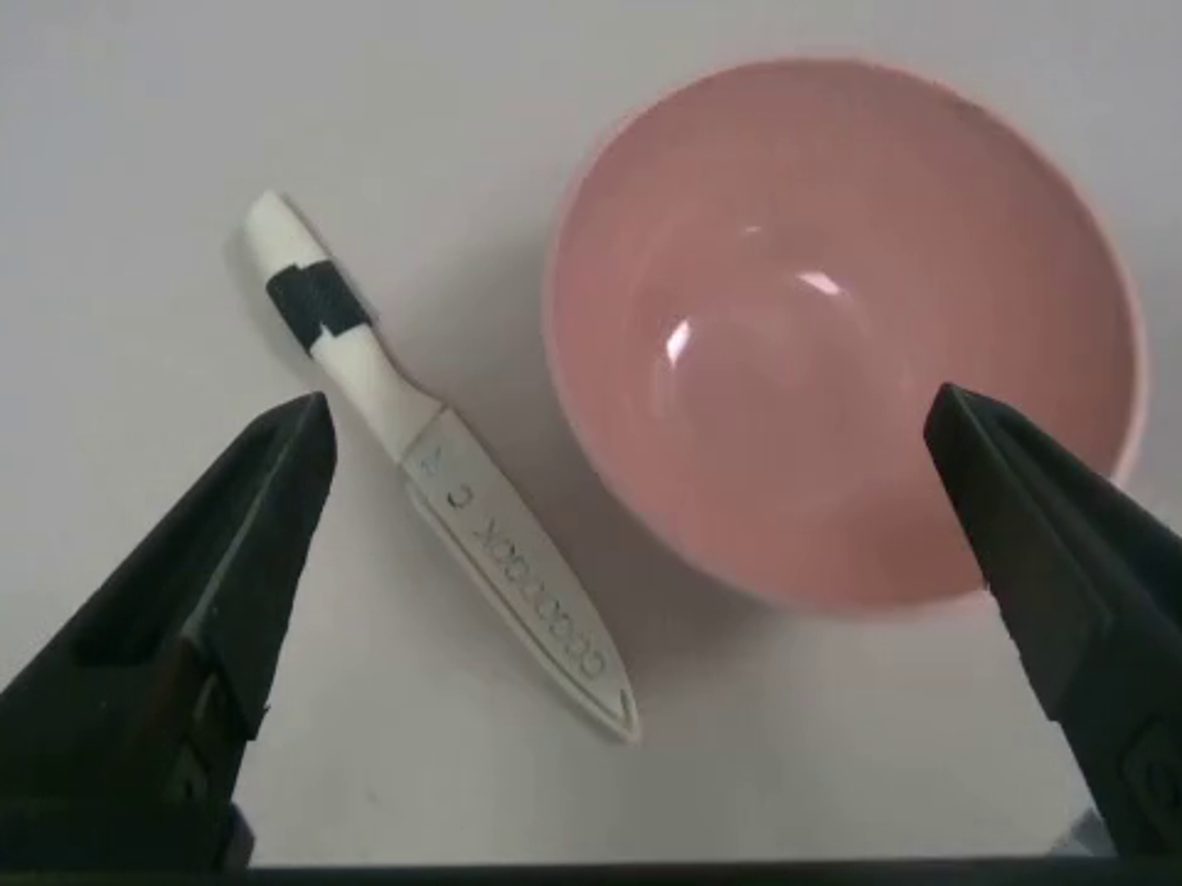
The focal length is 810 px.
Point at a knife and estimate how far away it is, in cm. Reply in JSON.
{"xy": [466, 500], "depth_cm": 24.5}
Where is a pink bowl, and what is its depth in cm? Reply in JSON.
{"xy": [833, 249], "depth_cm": 25.6}
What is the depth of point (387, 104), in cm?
29.4
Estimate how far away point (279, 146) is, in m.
0.286
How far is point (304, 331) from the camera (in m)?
0.254
